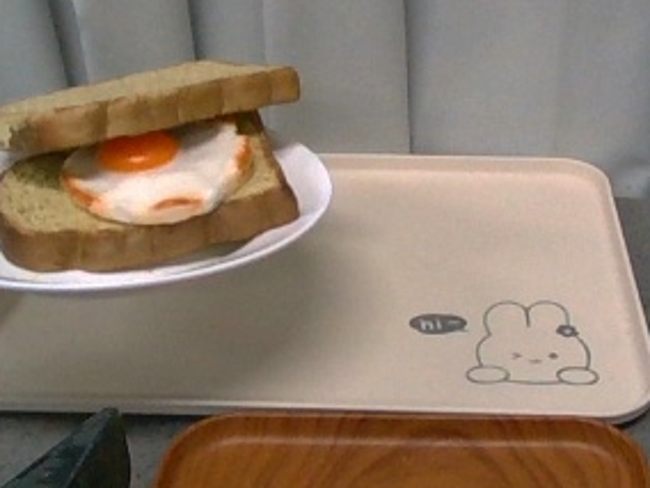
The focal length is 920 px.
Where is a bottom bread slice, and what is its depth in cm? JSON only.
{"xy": [46, 232], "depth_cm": 38.3}
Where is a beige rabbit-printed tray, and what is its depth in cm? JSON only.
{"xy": [458, 285], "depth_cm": 54.8}
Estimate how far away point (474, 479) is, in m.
0.415
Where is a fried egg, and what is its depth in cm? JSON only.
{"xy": [172, 175], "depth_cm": 41.3}
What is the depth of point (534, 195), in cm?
63.4
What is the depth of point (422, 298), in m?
0.537
